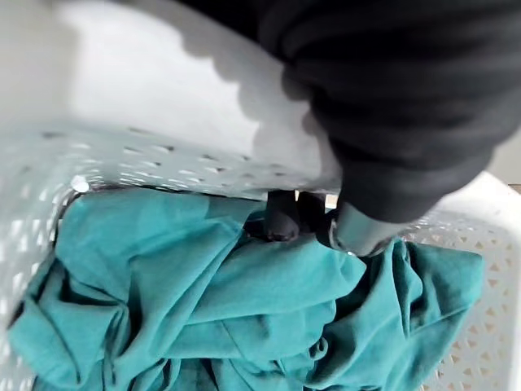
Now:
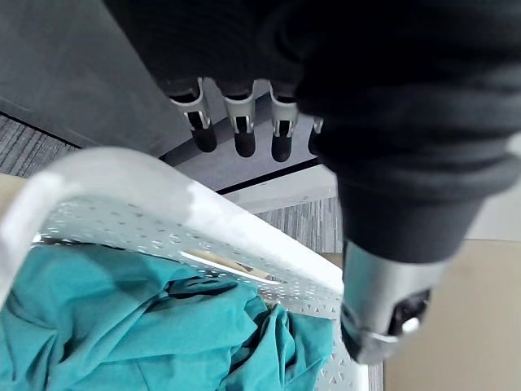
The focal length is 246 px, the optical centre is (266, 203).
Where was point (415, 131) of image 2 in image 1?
on the gripper
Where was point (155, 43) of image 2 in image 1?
on the gripper
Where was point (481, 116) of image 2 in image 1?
on the gripper
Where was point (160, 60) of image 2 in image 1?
on the gripper
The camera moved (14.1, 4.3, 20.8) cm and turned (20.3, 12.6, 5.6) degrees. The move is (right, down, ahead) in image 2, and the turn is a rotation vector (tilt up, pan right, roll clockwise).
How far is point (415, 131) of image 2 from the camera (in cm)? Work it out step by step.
Same point in image 1: it moves with the camera, so can't triangulate
Estimated depth ≈ 5.0 cm
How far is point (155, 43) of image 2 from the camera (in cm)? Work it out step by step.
Same point in image 1: it moves with the camera, so can't triangulate
Estimated depth ≈ 6.2 cm
